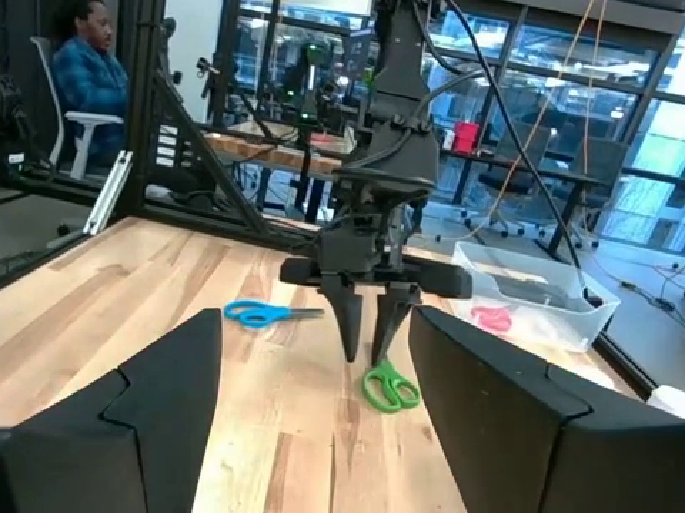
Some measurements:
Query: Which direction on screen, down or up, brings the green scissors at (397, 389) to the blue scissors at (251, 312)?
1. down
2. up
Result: 2.
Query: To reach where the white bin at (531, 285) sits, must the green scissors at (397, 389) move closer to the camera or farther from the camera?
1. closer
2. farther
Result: 2.
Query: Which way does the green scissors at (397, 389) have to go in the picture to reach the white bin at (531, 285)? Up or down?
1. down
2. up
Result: 2.
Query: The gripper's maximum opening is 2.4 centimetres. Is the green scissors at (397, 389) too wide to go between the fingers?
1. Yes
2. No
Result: 1.
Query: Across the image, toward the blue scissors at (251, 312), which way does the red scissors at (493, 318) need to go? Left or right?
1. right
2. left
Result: 2.
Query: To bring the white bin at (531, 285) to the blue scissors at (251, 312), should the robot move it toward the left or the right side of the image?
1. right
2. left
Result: 2.
